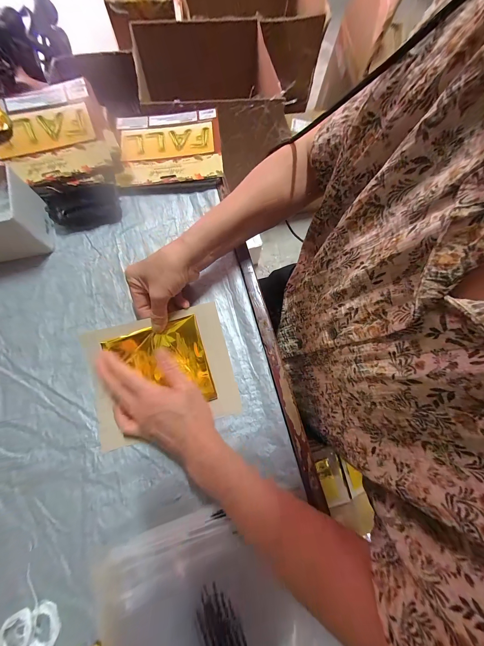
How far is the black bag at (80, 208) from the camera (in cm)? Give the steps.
Endpoints: (47, 211), (120, 203)
Actual size: about 12.2 cm
Apparent size = sqrt((120 - 47)^2 + (211 - 203)^2) = 73 px
Focal length: about 230 px
Distance from the camera = focal length * actual size / apparent size = 230 * 12.2 / 73 = 38.4 cm
